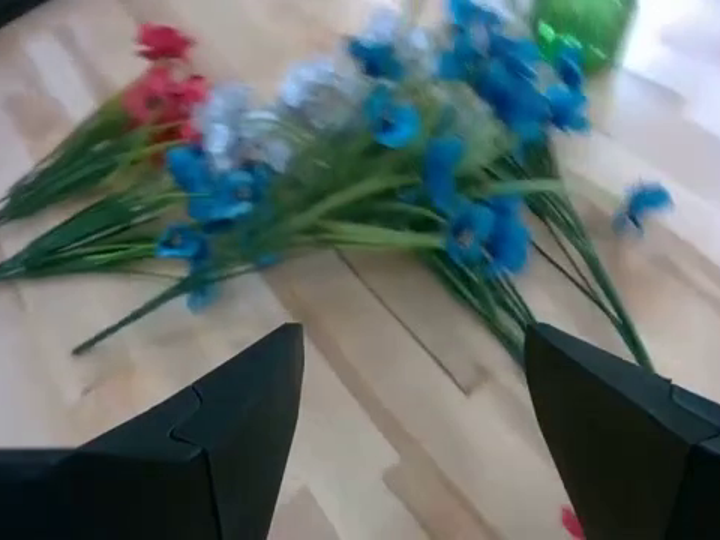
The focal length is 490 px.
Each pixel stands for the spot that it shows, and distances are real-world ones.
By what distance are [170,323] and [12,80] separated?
0.328m

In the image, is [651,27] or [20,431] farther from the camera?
[651,27]

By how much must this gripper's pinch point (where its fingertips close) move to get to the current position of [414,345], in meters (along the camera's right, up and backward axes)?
(0.014, -0.023, -0.151)

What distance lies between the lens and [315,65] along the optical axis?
0.288 meters

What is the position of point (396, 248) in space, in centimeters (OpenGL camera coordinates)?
(1.9, 1.1, -25.0)

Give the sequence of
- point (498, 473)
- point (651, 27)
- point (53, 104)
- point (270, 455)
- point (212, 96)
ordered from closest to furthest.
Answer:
point (270, 455) → point (498, 473) → point (212, 96) → point (651, 27) → point (53, 104)

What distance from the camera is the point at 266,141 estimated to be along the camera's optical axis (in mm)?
282

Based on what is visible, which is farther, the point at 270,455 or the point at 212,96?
the point at 212,96

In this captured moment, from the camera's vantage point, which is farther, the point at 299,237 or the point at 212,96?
the point at 212,96

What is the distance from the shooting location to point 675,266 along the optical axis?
0.250m

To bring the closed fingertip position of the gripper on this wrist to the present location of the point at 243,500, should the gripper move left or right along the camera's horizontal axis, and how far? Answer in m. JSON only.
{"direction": "left", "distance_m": 0.032}

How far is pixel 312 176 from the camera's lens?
0.259 meters

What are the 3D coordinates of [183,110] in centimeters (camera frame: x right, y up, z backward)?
(-11.3, 10.3, -31.7)

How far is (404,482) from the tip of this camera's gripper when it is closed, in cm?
14.6

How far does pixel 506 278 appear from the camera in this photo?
0.843ft

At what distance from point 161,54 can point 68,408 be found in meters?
0.252

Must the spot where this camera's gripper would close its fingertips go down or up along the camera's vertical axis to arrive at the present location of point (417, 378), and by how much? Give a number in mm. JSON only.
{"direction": "down", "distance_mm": 38}

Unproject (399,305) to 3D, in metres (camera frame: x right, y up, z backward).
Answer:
(0.022, -0.020, -0.272)

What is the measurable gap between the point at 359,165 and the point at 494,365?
121 millimetres

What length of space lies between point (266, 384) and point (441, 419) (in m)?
0.179

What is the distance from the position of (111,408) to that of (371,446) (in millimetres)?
150

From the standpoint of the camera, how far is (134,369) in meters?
0.287

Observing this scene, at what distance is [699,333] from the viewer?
0.232 m

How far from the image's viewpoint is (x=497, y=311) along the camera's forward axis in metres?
0.251

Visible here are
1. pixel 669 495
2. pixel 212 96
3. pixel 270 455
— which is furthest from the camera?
pixel 212 96

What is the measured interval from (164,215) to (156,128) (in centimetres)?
6.0

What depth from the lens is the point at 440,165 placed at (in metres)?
0.214
